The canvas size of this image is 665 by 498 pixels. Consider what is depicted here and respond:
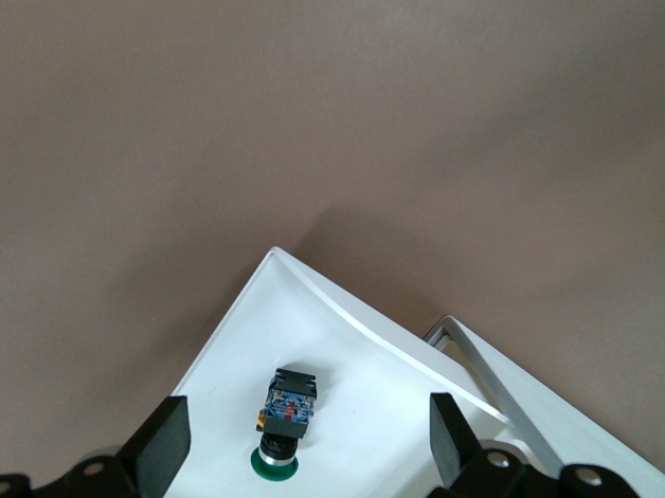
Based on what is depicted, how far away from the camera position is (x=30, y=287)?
15.15 inches

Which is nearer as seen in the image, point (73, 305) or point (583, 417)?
point (73, 305)

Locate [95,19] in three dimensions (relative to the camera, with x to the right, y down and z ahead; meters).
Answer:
(-0.187, -0.181, 0.323)

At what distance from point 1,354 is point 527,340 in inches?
20.91

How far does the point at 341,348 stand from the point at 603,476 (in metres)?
0.237

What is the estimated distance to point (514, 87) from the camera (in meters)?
0.349

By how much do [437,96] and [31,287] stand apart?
0.411 metres

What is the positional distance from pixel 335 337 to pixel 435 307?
5.28 inches

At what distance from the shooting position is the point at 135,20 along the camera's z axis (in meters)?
0.324

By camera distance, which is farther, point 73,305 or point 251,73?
point 73,305

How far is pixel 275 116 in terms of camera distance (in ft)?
1.146

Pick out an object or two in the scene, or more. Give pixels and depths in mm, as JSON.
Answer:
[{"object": "drawer floor", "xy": [348, 362], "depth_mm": 324}, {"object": "button", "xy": [283, 415], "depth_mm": 302}]

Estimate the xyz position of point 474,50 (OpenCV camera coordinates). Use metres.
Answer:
(0.119, -0.166, 0.339)

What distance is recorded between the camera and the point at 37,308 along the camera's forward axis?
39.1 cm

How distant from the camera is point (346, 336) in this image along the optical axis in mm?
318

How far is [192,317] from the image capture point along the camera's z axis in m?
0.399

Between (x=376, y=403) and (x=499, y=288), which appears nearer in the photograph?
(x=376, y=403)

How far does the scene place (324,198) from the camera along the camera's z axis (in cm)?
37.1
